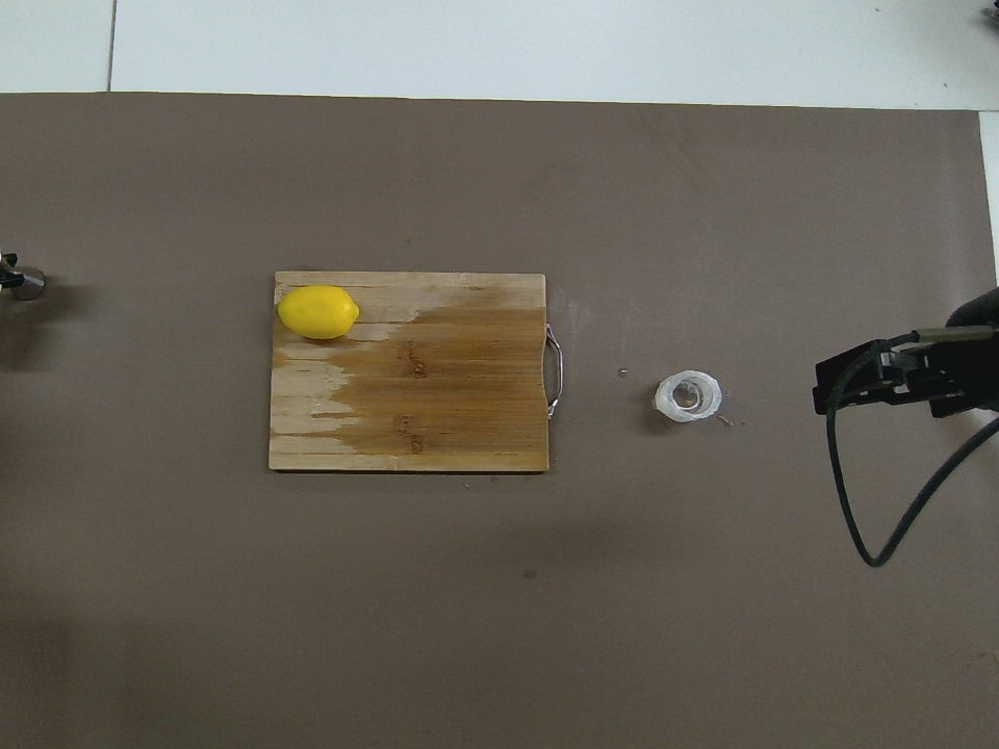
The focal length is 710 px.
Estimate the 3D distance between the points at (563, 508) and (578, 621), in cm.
13.4
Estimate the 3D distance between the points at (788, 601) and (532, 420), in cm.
37.4
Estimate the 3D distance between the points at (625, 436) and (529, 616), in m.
0.247
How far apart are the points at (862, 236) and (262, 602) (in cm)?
87.6
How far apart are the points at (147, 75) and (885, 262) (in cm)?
97.8
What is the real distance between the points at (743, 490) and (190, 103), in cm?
84.8
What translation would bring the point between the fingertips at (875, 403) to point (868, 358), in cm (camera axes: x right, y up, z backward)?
-6.4, 3.2, 9.0
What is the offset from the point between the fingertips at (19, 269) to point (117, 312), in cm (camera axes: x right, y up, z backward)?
9.9, -4.7, -4.1
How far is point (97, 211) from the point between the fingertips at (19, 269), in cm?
11.9
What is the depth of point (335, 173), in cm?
92.3
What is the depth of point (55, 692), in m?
0.816
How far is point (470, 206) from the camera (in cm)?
91.3
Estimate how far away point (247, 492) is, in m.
0.857
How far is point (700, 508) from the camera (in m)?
0.857
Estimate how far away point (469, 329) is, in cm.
87.2
